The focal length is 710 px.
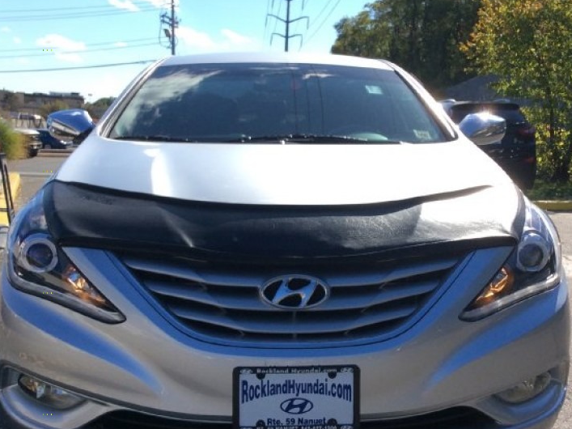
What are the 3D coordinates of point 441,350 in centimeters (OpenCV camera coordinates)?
(47, 41, 213)

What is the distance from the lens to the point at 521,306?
88.4 inches

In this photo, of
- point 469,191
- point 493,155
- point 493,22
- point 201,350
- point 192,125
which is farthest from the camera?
point 493,22

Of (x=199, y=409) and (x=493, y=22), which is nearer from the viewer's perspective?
(x=199, y=409)

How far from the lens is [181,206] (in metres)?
2.33

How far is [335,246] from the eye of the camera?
85.5 inches

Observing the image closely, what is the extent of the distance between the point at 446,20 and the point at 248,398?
2308 inches

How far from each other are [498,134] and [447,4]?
185ft

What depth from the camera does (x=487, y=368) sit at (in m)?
2.17

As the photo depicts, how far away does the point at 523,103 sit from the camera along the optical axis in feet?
50.9

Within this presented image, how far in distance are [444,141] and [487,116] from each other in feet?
2.59

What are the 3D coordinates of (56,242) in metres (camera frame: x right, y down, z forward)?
(-0.73, 0.09, 2.27)

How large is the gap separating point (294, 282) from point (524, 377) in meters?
0.79

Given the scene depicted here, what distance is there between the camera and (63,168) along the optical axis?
2.85m

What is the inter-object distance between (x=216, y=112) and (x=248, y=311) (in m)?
1.58

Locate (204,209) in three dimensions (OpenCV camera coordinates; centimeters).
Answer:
(-26, -2, 230)

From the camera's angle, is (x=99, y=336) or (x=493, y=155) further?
(x=493, y=155)

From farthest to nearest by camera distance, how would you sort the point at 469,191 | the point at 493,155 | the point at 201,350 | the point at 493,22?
the point at 493,22
the point at 493,155
the point at 469,191
the point at 201,350

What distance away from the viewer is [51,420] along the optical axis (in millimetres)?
2204

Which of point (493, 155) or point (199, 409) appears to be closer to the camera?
point (199, 409)

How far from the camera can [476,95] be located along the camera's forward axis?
126ft

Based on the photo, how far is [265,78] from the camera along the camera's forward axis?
3.80 meters

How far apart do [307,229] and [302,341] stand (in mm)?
346
